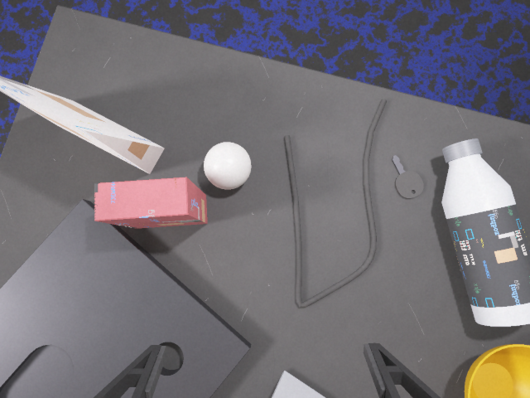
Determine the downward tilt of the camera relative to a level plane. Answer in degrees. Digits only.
82
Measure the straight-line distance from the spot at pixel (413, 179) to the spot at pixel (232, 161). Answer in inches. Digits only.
6.8
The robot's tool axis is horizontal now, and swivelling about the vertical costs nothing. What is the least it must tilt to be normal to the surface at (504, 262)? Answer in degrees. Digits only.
75
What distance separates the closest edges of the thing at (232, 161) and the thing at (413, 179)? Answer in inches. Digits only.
5.4
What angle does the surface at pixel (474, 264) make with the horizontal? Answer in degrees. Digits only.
63
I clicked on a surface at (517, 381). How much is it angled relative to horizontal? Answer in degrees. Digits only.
48
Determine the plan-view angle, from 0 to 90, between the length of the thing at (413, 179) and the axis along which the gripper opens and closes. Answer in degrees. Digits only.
66
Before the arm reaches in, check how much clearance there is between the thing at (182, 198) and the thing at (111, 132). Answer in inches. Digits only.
1.0
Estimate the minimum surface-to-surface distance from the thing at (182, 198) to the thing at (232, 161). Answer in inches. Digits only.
0.4
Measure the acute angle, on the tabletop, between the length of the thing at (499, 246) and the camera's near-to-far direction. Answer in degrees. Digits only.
9
